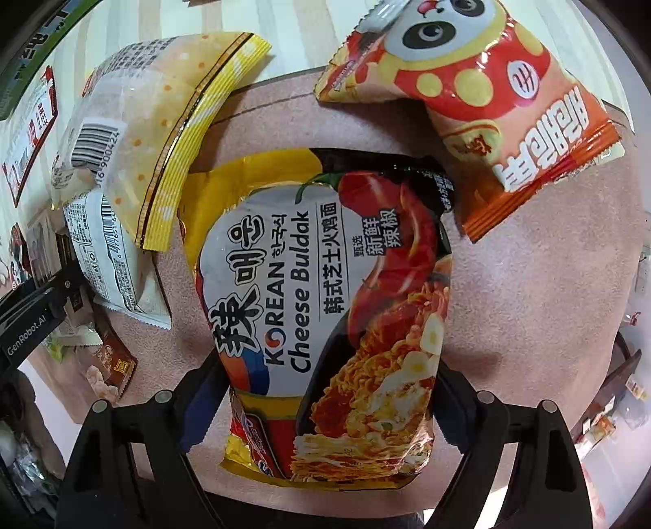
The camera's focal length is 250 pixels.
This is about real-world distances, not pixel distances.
Q1. Please determine how far apart point (219, 191) and point (336, 138) are. Answer in a sentence.
A1. The actual distance between point (219, 191) and point (336, 138) is close to 52mm.

Q2. Is it point (219, 191) or point (422, 400) that's closer to the camera? Answer in a sentence.
A2. Out of point (219, 191) and point (422, 400), closest to the camera is point (422, 400).

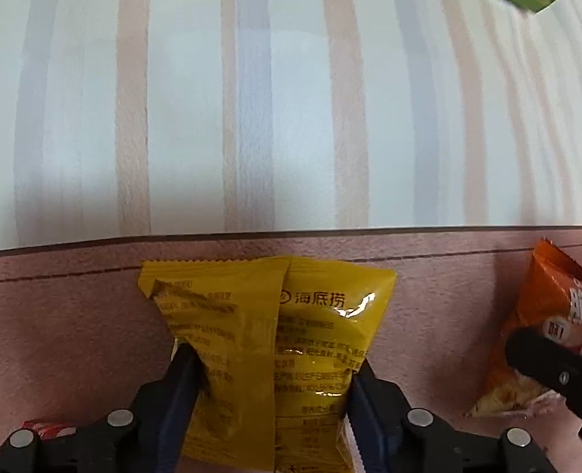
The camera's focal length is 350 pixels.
Q3. Please determine how far apart point (239, 343) and point (294, 29) are. Answer in a sentence.
A3. The actual distance between point (239, 343) and point (294, 29) is close to 133mm.

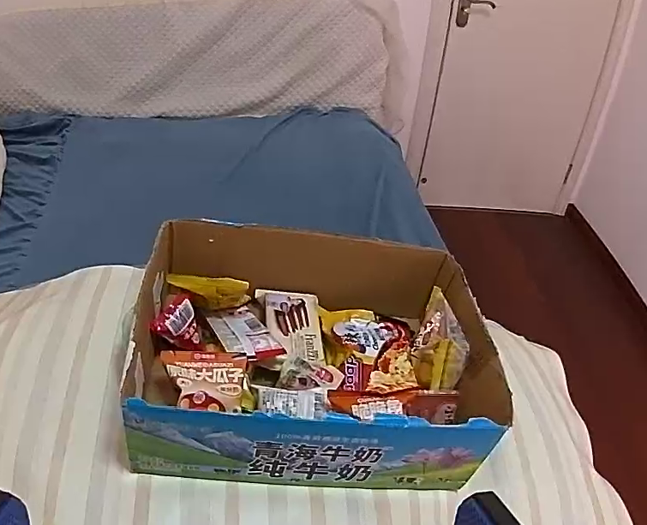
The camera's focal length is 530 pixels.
Q4. Please determine how far apart point (439, 80) and point (202, 266) are. Answer in a sentence.
A4. The actual distance between point (439, 80) and point (202, 266) is close to 1651mm.

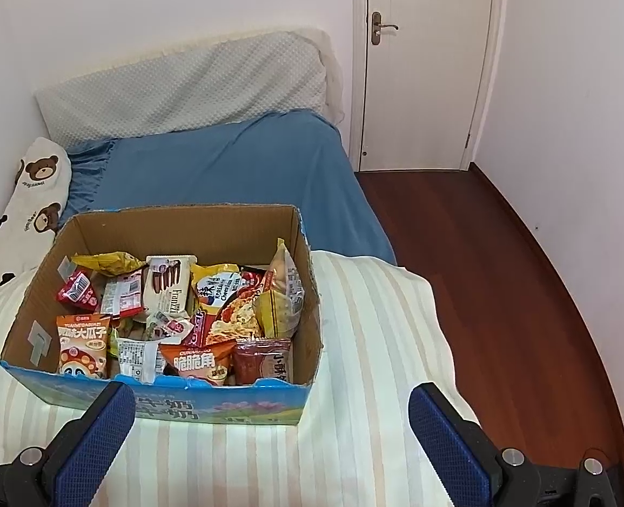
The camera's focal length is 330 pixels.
Q5. Please determine how far apart point (496, 465) and point (364, 12) are. Answer in a sentence.
A5. The actual distance between point (496, 465) and point (364, 12) is close to 1822mm.

